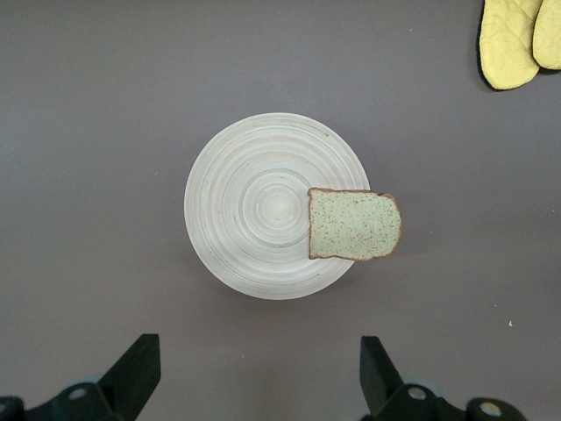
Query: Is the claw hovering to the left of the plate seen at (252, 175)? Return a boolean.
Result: False
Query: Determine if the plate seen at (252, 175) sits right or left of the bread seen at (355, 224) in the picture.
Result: Left.
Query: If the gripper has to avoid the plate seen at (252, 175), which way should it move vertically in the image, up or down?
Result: Down.
